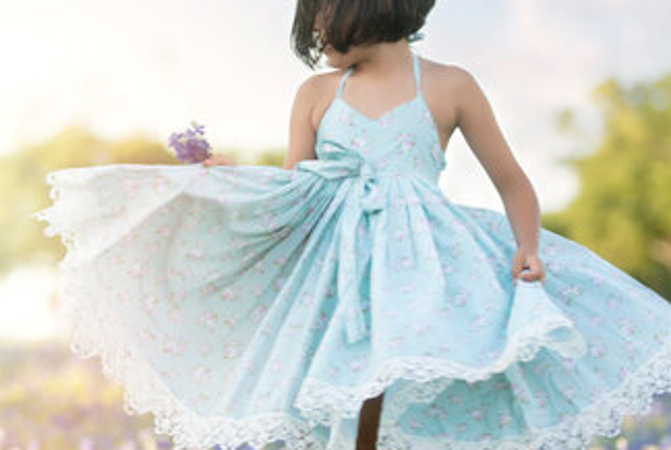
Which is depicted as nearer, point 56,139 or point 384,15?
point 384,15

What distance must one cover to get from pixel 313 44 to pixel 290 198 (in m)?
0.61

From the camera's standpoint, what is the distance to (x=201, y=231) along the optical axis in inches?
162

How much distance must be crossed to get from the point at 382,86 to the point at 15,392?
665 cm

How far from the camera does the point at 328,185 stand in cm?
422

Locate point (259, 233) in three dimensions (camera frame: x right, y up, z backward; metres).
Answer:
(-0.27, -0.03, -4.14)

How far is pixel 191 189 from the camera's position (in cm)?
396

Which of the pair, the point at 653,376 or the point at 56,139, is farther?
the point at 56,139

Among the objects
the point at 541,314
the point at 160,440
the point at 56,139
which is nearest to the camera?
the point at 541,314

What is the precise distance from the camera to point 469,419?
4.09 meters

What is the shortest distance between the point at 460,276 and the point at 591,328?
1.76 ft

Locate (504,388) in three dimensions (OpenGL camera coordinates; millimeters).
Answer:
(548, -541, -4108)

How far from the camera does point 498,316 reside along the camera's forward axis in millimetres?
3874

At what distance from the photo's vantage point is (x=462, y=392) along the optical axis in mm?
4087

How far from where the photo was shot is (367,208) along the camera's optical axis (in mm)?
4099

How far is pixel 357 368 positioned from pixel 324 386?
0.17m

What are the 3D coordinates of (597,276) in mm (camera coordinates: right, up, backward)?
(890, -174, -4297)

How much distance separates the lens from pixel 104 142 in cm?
2011

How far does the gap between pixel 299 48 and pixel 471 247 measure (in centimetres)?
99

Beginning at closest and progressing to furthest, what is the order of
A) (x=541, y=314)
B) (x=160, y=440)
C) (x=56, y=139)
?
(x=541, y=314) → (x=160, y=440) → (x=56, y=139)

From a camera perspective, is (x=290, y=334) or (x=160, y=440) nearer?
(x=290, y=334)

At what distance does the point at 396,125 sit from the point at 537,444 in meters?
1.15

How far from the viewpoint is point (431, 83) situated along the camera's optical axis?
4259 mm
